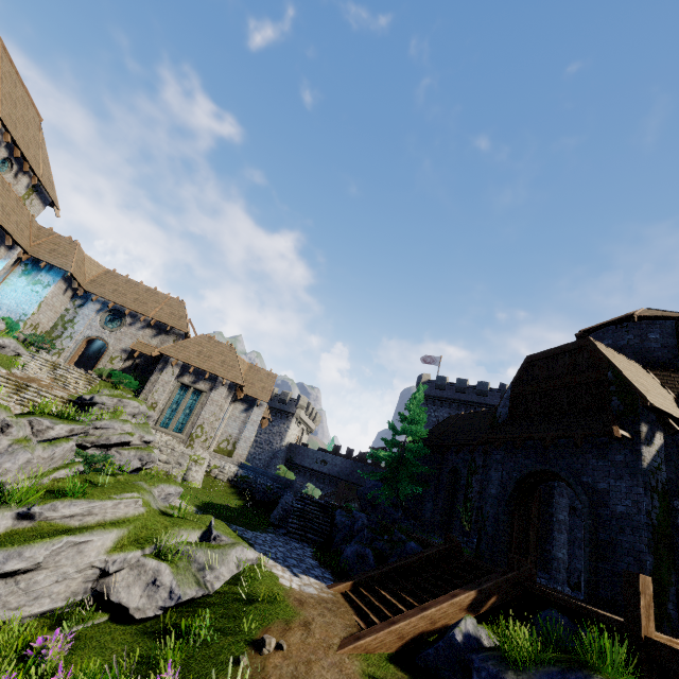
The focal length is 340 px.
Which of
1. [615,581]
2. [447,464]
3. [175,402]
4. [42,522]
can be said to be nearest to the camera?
[42,522]

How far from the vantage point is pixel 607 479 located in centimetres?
1077

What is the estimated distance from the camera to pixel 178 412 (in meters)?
25.3

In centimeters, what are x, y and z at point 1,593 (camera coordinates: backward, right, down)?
(-673, -670, 504)

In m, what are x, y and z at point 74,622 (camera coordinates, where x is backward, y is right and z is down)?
(-7.41, -5.78, 6.17)

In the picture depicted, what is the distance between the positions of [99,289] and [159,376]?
10.2m

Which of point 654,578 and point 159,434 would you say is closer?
point 654,578

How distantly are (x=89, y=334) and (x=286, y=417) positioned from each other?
28.8m

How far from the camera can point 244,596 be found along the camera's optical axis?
802cm

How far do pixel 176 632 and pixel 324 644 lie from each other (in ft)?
10.8

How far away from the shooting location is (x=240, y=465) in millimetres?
26609

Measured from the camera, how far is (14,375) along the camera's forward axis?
778 inches

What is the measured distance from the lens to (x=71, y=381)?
73.2ft

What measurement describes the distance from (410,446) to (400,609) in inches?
574

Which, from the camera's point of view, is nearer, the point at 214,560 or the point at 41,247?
the point at 214,560

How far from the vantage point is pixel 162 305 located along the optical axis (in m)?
30.8

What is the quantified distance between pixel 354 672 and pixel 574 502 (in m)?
18.4

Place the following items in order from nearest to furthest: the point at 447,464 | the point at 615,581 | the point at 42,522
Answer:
1. the point at 42,522
2. the point at 615,581
3. the point at 447,464

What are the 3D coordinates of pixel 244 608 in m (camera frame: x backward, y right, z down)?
(-7.96, -2.23, 6.31)

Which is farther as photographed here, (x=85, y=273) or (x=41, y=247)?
(x=85, y=273)

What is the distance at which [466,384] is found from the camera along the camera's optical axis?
1682 inches

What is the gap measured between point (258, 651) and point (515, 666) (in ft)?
16.4

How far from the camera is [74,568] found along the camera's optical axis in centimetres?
770
